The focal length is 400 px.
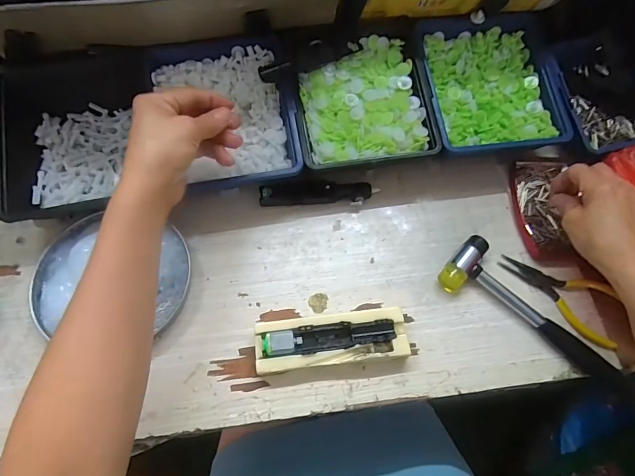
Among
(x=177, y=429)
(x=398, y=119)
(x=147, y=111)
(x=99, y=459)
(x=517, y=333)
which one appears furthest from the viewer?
(x=398, y=119)

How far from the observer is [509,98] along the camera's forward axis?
0.45 metres

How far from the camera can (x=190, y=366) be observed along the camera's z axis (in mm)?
366

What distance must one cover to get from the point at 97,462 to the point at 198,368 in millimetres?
134

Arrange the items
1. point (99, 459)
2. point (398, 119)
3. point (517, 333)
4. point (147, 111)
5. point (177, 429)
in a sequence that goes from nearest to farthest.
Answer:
point (99, 459), point (147, 111), point (177, 429), point (517, 333), point (398, 119)

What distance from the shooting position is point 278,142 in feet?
1.36

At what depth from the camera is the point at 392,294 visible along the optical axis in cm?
40.0

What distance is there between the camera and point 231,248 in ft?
1.36

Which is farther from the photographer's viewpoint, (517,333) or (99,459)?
(517,333)

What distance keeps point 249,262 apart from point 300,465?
239 millimetres

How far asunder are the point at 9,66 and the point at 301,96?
290 mm

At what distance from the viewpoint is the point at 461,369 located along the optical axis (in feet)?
1.23

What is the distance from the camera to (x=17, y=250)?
16.19 inches

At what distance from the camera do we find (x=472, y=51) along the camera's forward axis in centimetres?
45.8

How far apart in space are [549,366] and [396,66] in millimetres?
346

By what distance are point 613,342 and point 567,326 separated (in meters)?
0.05

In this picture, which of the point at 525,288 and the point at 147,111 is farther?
the point at 525,288

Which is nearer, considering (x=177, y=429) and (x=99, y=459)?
(x=99, y=459)

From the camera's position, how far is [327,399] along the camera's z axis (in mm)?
359

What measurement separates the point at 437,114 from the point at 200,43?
0.27 m

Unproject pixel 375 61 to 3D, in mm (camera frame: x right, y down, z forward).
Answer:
(65, -198, 442)

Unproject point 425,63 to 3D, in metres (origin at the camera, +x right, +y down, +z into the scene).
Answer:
(0.120, -0.194, 0.440)

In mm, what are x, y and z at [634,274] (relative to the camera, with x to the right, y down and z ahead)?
(255, 29, 318)
